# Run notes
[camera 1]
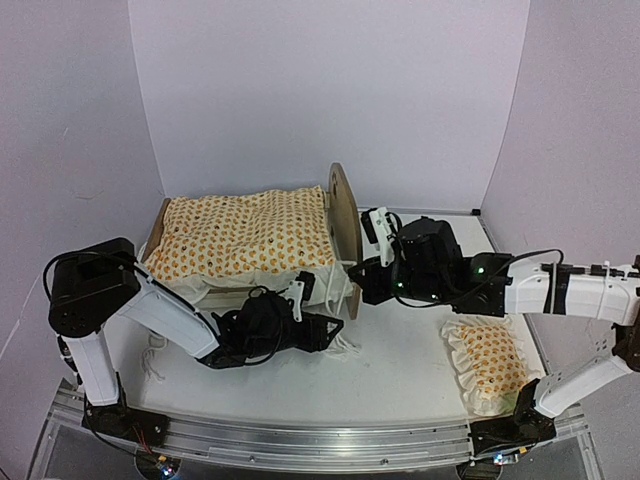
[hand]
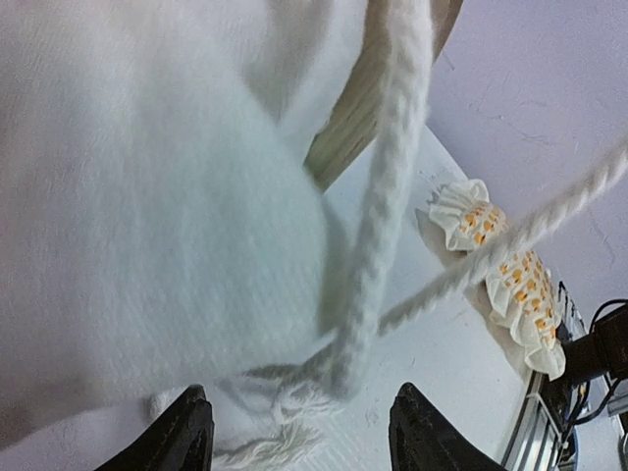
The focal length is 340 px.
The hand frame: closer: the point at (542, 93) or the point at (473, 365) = the point at (473, 365)
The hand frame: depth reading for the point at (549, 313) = 0.31 meters
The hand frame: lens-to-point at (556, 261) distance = 0.47 meters
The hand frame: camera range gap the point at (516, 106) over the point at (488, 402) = 0.21 meters
